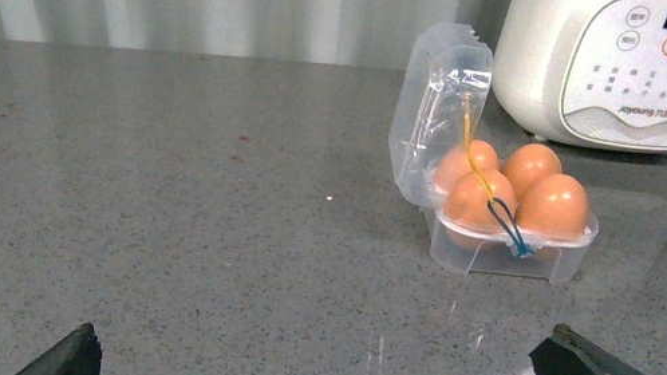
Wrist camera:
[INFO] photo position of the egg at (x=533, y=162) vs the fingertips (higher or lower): Higher
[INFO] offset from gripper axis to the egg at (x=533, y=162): Right: 16.9 centimetres, down: 6.9 centimetres
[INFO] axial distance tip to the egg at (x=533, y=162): 25.6 centimetres
